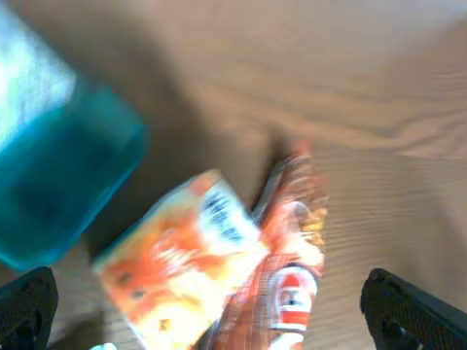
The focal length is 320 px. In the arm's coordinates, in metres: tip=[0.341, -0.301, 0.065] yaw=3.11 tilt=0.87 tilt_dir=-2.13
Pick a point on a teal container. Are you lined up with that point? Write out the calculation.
Teal container: pixel (41, 185)
Spot straight below the gripper: (154, 279)
Gap right in the picture ~ -0.047 m
Gap up in the picture ~ 0.033 m
Picture right, in the arm's axes = (cos(yaw), sin(yaw)) = (cos(3.11), sin(3.11)) = (-1.000, 0.032)
Picture up, in the arm's axes = (-sin(yaw), cos(yaw)) = (-0.032, -1.000)
Move = gap right * picture right + gap up * picture up = -0.047 * (-1.000, 0.032) + 0.033 * (-0.032, -1.000) = (0.046, -0.035) m
Goal = tip + move = (0.341, -0.301) + (0.046, -0.035) = (0.387, -0.336) m
Length of the move = sqrt(0.046**2 + (-0.035)**2) = 0.058 m
Lined up (within 0.02 m)? 0.058 >= 0.02, so no
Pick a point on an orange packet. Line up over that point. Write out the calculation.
Orange packet: pixel (187, 257)
Spot straight below the gripper: (154, 279)
Gap right in the picture ~ 0.013 m
Gap up in the picture ~ 0.009 m
Picture right, in the arm's axes = (cos(yaw), sin(yaw)) = (cos(3.11), sin(3.11)) = (-1.000, 0.032)
Picture up, in the arm's axes = (-sin(yaw), cos(yaw)) = (-0.032, -1.000)
Move = gap right * picture right + gap up * picture up = 0.013 * (-1.000, 0.032) + 0.009 * (-0.032, -1.000) = (-0.013, -0.009) m
Goal = tip + move = (0.341, -0.301) + (-0.013, -0.009) = (0.328, -0.310) m
Length of the move = sqrt((-0.013)**2 + (-0.009)**2) = 0.016 m
Lined up to begin with (within 0.02 m)? 0.016 < 0.02, so yes
